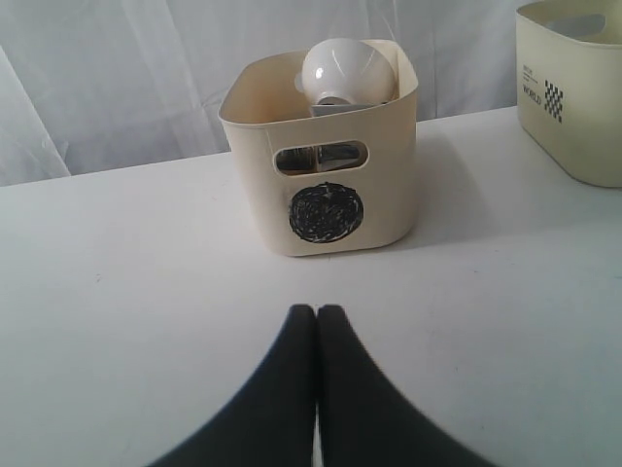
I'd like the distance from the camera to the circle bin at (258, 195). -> 42.5cm
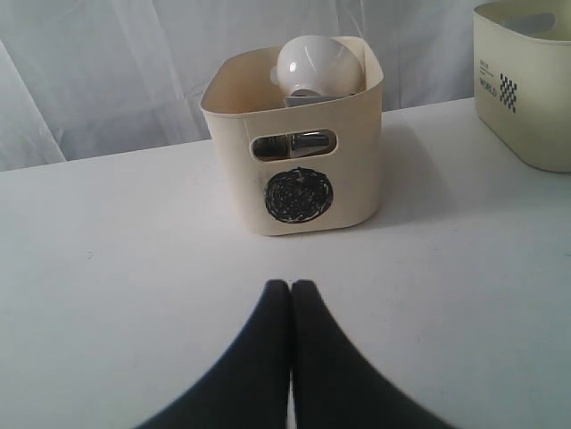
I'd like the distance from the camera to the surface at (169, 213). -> 54.5cm
